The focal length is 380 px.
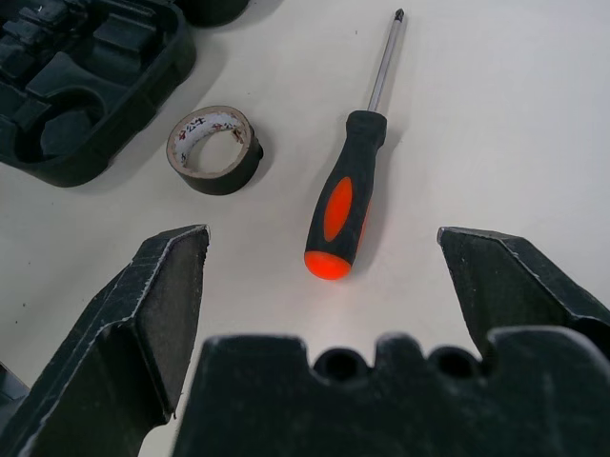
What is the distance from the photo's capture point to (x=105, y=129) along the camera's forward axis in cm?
21.8

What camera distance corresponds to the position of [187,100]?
0.785ft

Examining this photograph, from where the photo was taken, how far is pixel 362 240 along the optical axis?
187 millimetres

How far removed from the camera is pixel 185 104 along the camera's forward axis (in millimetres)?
238

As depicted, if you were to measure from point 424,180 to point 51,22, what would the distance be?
0.906ft

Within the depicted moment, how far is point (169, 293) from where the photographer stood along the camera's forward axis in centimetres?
7.1

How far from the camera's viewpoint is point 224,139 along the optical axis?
221mm

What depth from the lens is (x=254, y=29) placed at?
253 millimetres

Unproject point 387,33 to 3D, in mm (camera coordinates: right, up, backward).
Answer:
(53, 119, -235)

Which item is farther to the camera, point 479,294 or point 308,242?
point 308,242

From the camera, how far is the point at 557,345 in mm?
51

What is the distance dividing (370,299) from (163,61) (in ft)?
0.609

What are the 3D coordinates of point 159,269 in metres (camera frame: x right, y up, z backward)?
(-0.025, -0.008, -0.068)

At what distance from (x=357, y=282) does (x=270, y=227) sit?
0.177ft

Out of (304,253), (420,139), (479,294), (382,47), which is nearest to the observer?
(479,294)

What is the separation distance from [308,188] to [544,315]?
0.148m

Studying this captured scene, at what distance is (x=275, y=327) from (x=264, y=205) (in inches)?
2.55

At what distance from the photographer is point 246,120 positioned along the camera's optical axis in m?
0.212

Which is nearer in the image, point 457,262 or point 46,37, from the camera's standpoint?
point 457,262

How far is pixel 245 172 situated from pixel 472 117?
0.409 feet

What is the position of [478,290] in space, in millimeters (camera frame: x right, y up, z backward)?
(40, -15, -85)

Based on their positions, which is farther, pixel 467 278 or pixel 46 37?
pixel 46 37

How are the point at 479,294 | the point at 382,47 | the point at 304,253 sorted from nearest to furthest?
the point at 479,294
the point at 304,253
the point at 382,47
